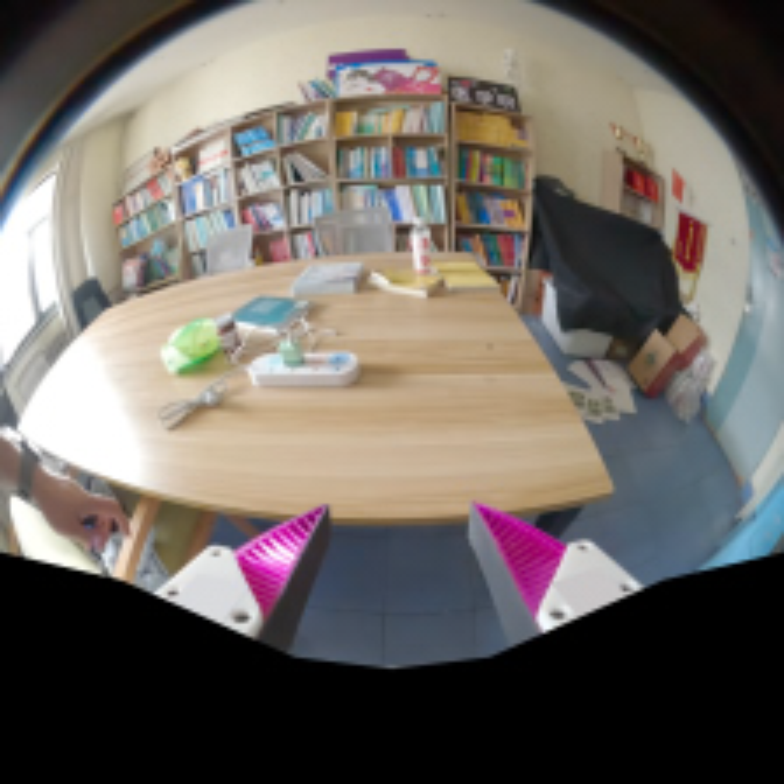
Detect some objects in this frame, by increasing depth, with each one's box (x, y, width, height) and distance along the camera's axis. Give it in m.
white power strip: [248, 350, 112, 35], 0.574 m
green plastic bag: [161, 318, 59, 56], 0.662 m
teal book: [234, 298, 74, 31], 0.820 m
white bottle: [410, 217, 20, 56], 0.905 m
gray book: [290, 262, 74, 36], 0.927 m
open book: [368, 270, 76, 28], 0.939 m
black cloth cover: [532, 178, 150, 162], 1.611 m
gray chair: [315, 206, 81, 50], 1.698 m
cardboard box: [606, 336, 34, 28], 1.877 m
gray chair: [206, 224, 46, 52], 1.978 m
cardboard box: [522, 270, 31, 45], 2.207 m

